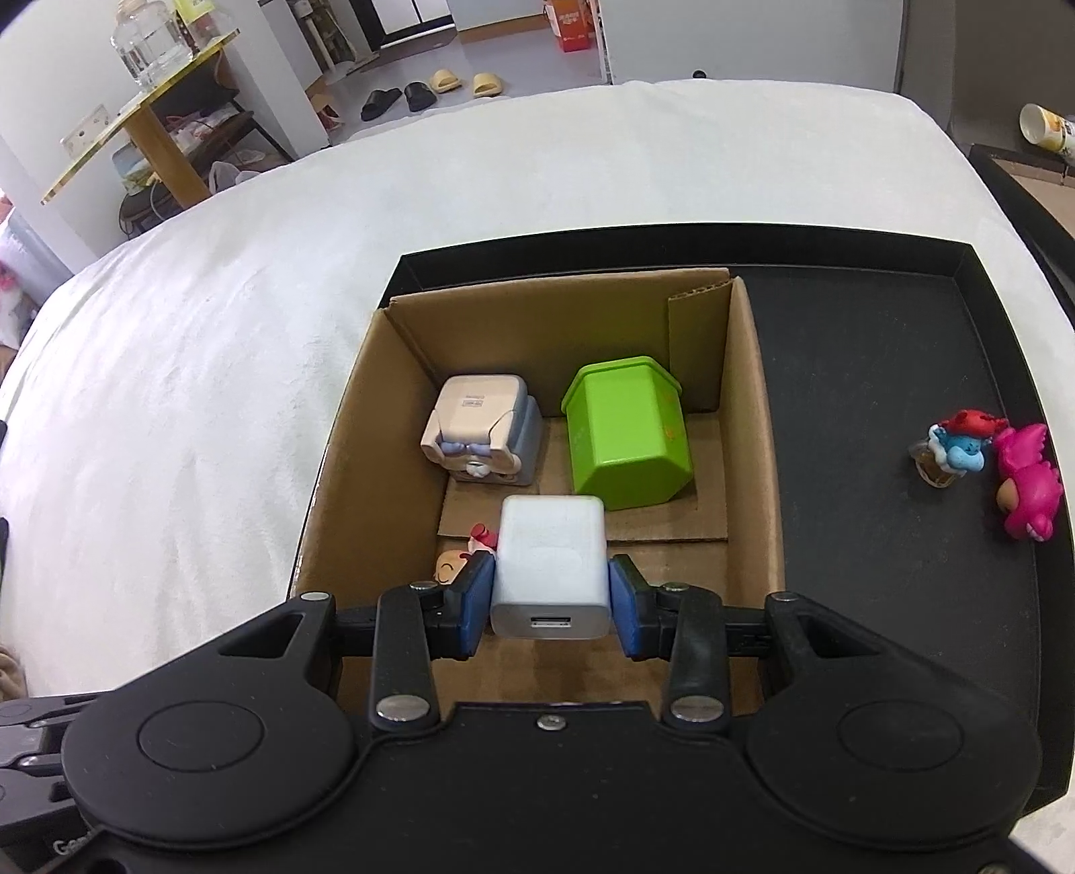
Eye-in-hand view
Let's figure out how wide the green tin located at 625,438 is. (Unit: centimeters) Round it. 5 cm
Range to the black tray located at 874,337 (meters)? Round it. 0.25 m
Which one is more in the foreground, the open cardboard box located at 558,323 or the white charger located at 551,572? The white charger
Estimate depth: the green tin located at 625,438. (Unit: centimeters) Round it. 19 cm
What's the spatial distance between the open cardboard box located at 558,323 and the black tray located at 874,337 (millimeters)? 197 mm
